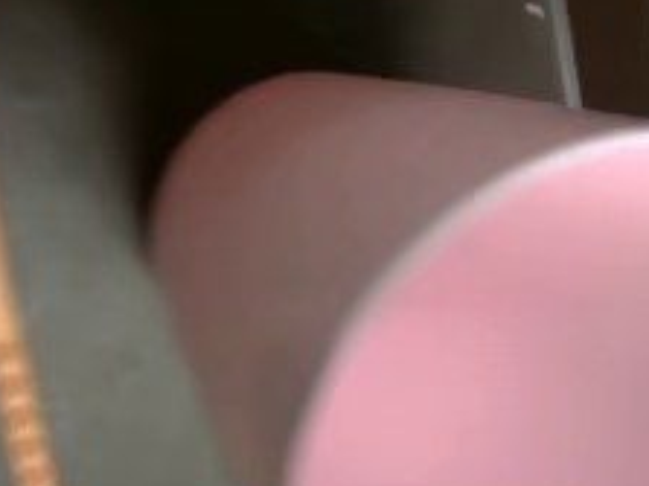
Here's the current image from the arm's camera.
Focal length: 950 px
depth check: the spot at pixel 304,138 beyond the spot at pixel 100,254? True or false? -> False
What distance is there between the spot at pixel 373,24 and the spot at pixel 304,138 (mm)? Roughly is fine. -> 48
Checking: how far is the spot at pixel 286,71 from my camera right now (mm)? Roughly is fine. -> 175
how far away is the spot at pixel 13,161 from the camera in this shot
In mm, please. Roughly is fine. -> 158
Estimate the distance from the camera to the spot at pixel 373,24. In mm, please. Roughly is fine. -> 179
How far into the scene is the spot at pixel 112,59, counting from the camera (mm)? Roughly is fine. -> 160
